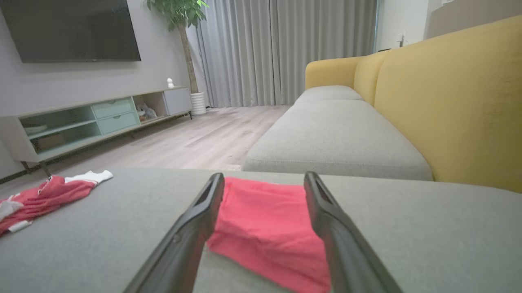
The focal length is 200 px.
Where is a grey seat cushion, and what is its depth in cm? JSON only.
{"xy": [332, 137], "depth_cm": 67.3}
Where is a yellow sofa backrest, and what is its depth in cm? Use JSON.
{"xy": [448, 92], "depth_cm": 51.5}
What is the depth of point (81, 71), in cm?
196.9
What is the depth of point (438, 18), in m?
1.14
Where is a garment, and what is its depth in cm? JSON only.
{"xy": [40, 200], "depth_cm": 36.8}
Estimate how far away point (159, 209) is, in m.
0.35
